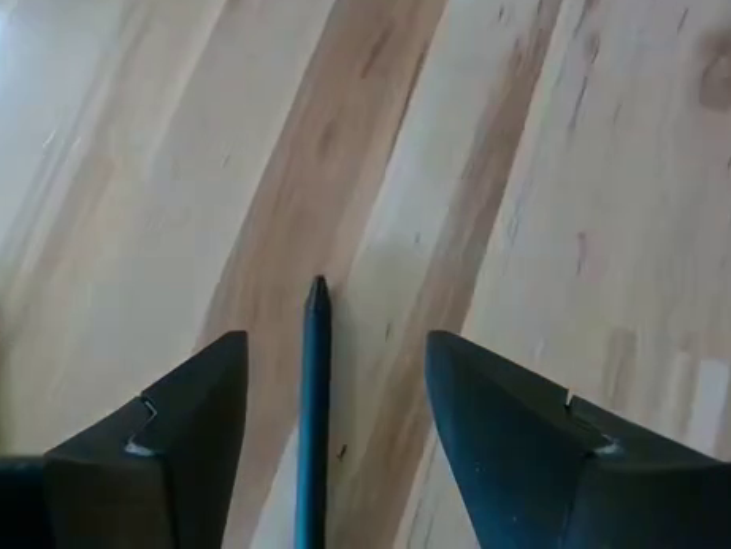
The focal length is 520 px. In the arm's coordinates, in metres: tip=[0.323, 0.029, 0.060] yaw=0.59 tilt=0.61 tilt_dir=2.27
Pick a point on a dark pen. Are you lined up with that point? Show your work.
Dark pen: at (316, 406)
Where the gripper would land, going straight down: (345, 375)
Offset right in the picture ~ -0.011 m
Offset up in the picture ~ -0.011 m
Picture right, in the arm's axes = (cos(yaw), sin(yaw)) = (cos(0.59), sin(0.59)) = (0.831, 0.556)
Picture up, in the arm's axes = (-sin(yaw), cos(yaw)) = (-0.556, 0.831)
Move = offset right * picture right + offset up * picture up = -0.011 * (0.831, 0.556) + (-0.011) * (-0.556, 0.831) = (-0.003, -0.015) m
New position = tip + move = (0.323, 0.029) + (-0.003, -0.015) = (0.320, 0.014) m
Length of the move = sqrt((-0.003)**2 + (-0.015)**2) = 0.015 m
Lined up (within 0.02 m)? 0.015 < 0.02, so yes
